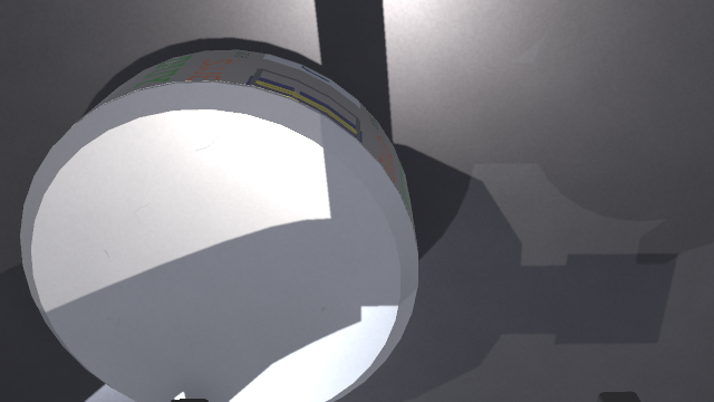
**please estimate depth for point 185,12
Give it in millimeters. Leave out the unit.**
149

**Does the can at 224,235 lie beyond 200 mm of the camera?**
nope

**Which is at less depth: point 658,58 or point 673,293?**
point 658,58

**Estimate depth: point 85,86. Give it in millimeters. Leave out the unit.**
156

